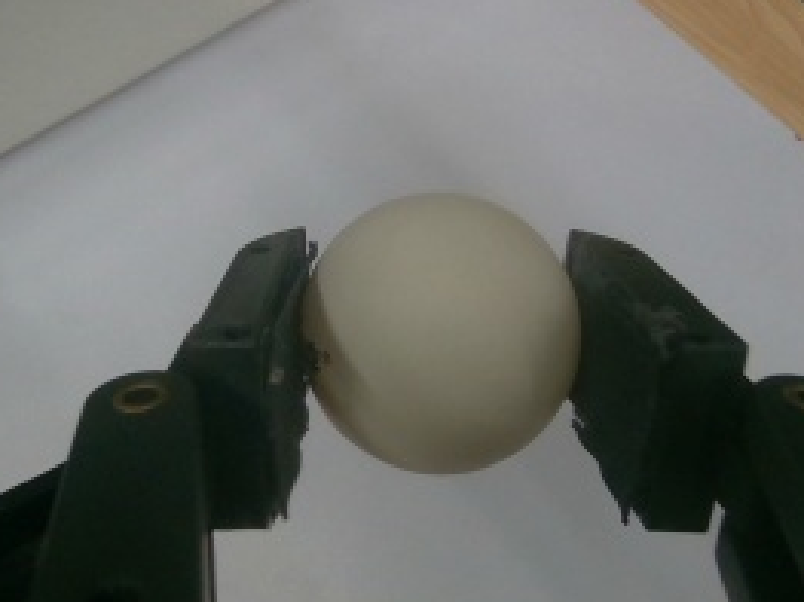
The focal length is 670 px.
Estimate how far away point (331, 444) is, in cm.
26.0
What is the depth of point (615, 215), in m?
0.30
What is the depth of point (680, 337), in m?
0.07
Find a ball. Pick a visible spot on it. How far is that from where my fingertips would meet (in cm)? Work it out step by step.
Where the fingertips would meet: pixel (421, 288), depth ≈ 11.2 cm
Ball: pixel (438, 304), depth ≈ 8.7 cm
Forward = object depth - fingertip depth = 8.7 - 11.2 = -2.5 cm
Right of the fingertips ≈ 0.0 cm
Down from the fingertips ≈ 0.1 cm
Distance = √(forward² + right² + down²) = √((-2.5)² + 0.0² + 0.1²) = 2.5 cm
